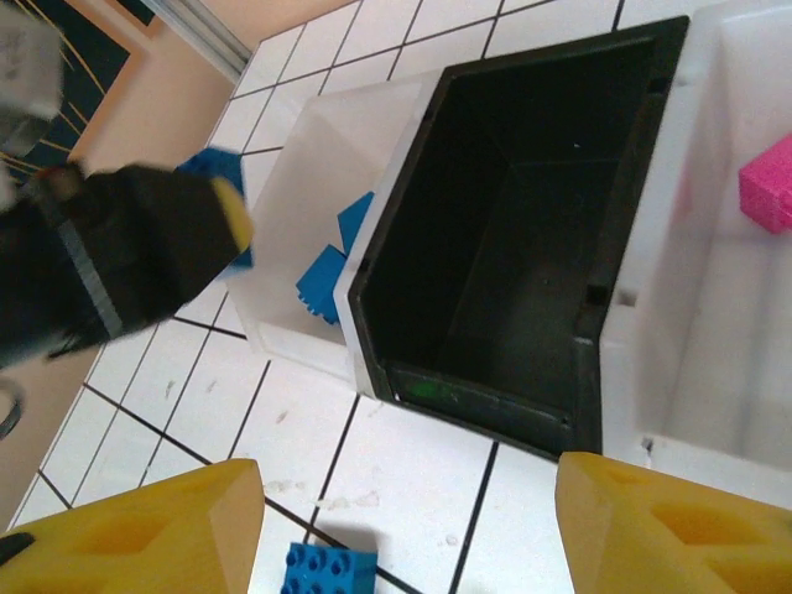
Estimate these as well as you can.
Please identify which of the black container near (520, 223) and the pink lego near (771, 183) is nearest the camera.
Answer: the pink lego
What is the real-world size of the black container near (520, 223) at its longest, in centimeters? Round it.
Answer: 18 cm
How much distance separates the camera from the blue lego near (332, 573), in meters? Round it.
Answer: 0.25 m
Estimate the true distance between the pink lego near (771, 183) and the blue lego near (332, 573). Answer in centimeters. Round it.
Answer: 26 cm
